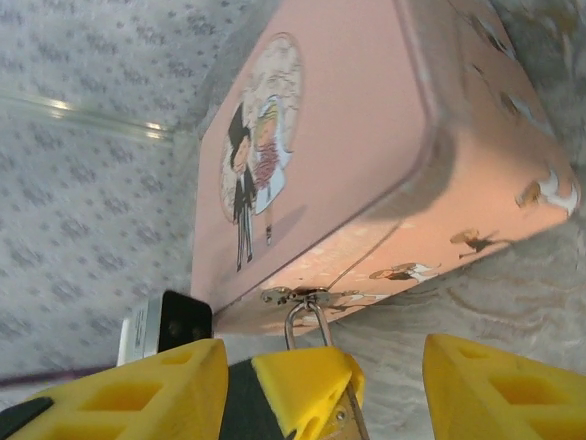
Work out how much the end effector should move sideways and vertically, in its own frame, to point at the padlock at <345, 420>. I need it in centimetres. Go 1 cm to the right and 8 cm down.
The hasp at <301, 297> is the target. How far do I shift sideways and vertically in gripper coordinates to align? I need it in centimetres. To line the gripper up with the hasp at <301, 297> in its own frame, it should move 1 cm to the left and 5 cm down.
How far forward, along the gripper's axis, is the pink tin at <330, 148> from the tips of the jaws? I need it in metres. 0.09 m or so.
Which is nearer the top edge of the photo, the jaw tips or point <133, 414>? The jaw tips are nearer the top of the photo than point <133, 414>.
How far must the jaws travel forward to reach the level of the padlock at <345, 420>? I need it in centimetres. Roughly 4 cm.
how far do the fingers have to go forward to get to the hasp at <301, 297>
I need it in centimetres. I'd say 9 cm.
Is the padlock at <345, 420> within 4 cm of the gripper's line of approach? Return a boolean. False
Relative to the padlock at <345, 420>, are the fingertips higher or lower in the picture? The fingertips are higher in the picture.
